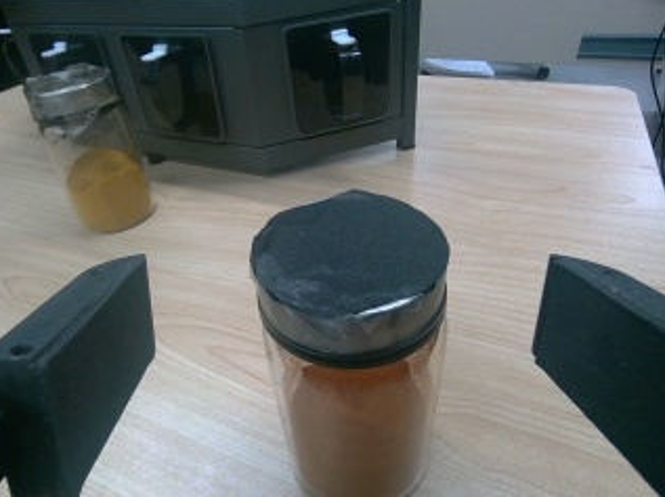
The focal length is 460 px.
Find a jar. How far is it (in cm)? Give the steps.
Pixel: (76, 107)
Edges: (62, 72), (124, 228)
Apparent size = sqrt((124 - 62)^2 + (228 - 72)^2) = 168 px
Actual size ≈ 10.7 cm
Depth = focal length * actual size / apparent size = 460 * 10.7 / 168 = 29.3 cm
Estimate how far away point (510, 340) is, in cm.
22.0
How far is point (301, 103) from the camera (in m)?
0.34
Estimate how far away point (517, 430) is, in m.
0.18
